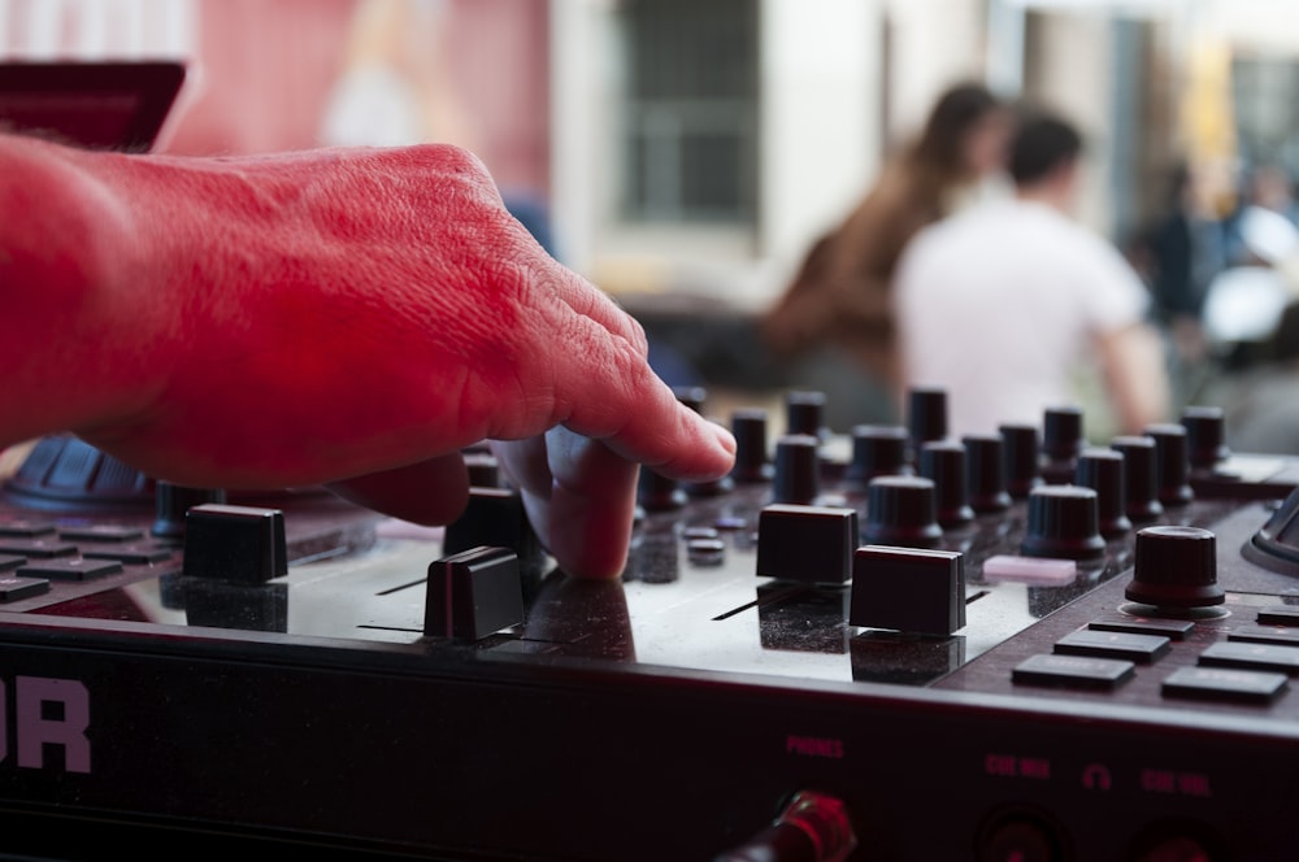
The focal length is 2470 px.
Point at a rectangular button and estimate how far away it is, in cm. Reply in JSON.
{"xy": [1073, 671], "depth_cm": 36.7}
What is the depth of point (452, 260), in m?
0.408
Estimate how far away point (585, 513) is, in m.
0.455
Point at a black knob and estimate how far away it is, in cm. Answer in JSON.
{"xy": [235, 543], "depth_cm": 44.8}
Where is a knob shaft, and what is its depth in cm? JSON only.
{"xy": [1176, 569], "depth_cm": 41.0}
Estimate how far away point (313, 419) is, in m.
0.384
